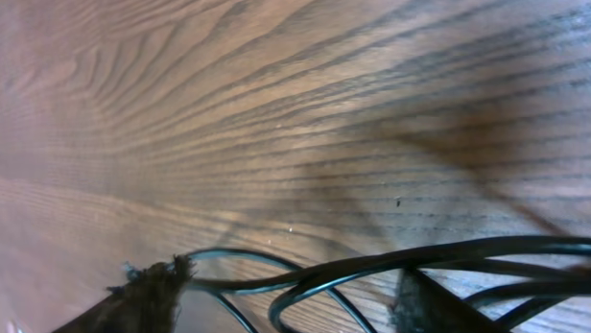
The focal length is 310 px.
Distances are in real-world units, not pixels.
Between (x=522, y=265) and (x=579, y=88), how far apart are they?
67 millimetres

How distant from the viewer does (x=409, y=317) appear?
3.51 inches

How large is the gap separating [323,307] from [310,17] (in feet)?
0.508

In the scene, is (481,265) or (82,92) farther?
(82,92)

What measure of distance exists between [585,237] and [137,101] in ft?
0.840

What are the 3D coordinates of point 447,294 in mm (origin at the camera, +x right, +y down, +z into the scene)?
(35, 30, 73)

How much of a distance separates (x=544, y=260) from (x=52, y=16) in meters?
0.371

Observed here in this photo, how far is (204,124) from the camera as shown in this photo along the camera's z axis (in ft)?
0.636

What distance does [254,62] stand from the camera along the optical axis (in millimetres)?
164

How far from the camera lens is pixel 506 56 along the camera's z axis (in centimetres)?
10.9

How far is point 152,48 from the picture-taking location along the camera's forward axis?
0.203 metres

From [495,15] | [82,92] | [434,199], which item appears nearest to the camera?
[495,15]

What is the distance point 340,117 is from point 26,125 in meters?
0.383

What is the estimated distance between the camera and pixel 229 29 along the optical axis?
167 mm

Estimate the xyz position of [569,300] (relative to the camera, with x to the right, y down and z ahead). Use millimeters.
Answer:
(102, 50, 117)

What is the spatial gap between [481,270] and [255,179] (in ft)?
0.390

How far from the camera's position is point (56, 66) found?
0.907ft

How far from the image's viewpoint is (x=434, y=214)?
13.5cm

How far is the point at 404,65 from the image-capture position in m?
0.127

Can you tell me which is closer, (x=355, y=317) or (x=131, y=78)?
(x=355, y=317)

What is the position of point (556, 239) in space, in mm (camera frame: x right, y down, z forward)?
(95, 27, 114)

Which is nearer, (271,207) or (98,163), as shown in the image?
(271,207)

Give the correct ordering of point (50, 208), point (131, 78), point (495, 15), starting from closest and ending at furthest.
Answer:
1. point (495, 15)
2. point (131, 78)
3. point (50, 208)
